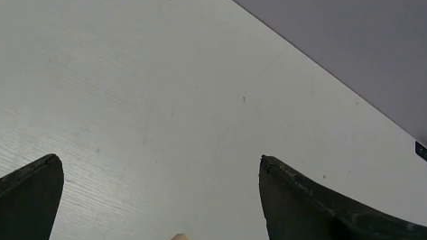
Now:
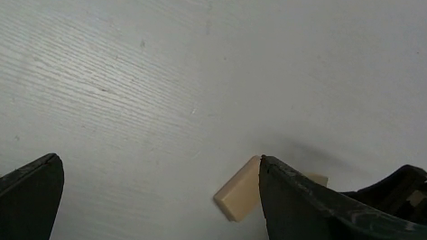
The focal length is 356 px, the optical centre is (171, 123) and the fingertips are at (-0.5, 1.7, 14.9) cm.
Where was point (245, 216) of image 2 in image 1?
out of view
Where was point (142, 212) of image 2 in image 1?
out of view
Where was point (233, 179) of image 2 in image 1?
out of view
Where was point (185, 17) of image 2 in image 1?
[129, 133]
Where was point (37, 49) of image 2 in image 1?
[25, 151]
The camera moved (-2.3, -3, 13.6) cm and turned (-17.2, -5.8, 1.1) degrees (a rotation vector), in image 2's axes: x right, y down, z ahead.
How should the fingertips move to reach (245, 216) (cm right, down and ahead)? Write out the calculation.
In image 1: out of view, so can't triangulate
Estimated depth ≈ 32.3 cm
Right of the camera = (x - centre x) * depth / focal length = (245 - 171) * 32.3 / 356 = 6.7 cm
Down from the camera = (y - centre y) * depth / focal length = (216 - 123) * 32.3 / 356 = 8.4 cm
From the fingertips = (right, down, depth) - fingertips = (6.7, 8.4, 32.3) - (-0.5, 1.7, 14.9) = (7.2, 6.7, 17.4) cm
If I closed now, would that point be between the fingertips? no
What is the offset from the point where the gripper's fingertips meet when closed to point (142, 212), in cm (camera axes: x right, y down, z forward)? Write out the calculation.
In image 1: out of view, so can't triangulate
Estimated depth ≈ 29.9 cm
Right of the camera = (x - centre x) * depth / focal length = (142 - 171) * 29.9 / 356 = -2.4 cm
Down from the camera = (y - centre y) * depth / focal length = (212 - 123) * 29.9 / 356 = 7.5 cm
From the fingertips = (right, down, depth) - fingertips = (-2.4, 7.5, 29.9) - (-0.5, 1.7, 14.9) = (-1.9, 5.8, 15.0) cm
If I closed now, would that point be between the fingertips? no
